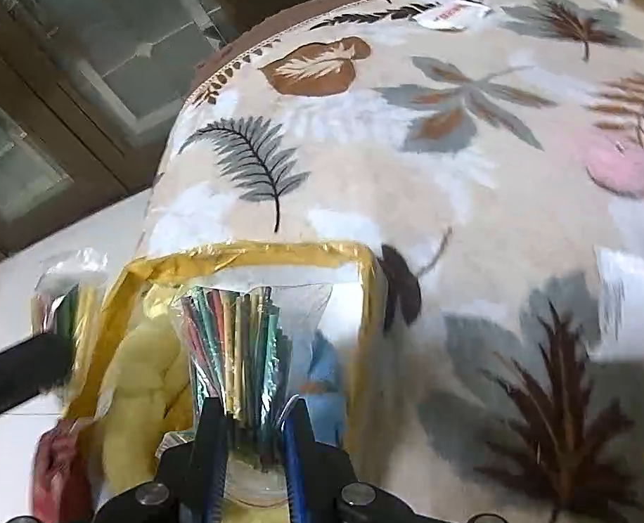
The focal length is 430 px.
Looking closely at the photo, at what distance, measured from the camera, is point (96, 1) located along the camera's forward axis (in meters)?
0.869

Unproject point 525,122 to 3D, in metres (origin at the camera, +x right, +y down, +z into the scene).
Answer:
(0.158, -0.107, 0.294)

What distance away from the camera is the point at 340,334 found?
0.816 ft

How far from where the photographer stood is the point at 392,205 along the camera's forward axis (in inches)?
11.59

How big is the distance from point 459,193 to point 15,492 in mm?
1271

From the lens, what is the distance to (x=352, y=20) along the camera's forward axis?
490mm

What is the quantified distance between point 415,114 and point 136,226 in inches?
45.61

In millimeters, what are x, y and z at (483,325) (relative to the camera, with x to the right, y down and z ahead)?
(90, 33, 228)

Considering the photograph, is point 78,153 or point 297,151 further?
point 78,153

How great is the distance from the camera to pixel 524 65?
338 millimetres

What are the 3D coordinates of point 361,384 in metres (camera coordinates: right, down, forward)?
(0.019, 0.056, 0.193)

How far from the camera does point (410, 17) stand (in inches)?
17.82

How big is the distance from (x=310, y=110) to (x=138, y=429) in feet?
1.034

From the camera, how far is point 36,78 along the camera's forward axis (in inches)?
39.84

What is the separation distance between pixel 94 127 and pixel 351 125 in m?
1.138

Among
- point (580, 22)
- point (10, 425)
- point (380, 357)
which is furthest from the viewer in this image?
point (10, 425)

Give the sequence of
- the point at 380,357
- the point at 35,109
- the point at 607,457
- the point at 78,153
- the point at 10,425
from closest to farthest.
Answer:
the point at 607,457, the point at 380,357, the point at 10,425, the point at 35,109, the point at 78,153

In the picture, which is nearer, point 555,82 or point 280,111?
point 555,82

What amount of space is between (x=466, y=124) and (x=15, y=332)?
1560 millimetres

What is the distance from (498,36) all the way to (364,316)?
1.142ft

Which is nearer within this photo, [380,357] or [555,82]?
[380,357]

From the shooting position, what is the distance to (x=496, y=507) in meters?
0.169

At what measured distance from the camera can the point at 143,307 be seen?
0.300 meters
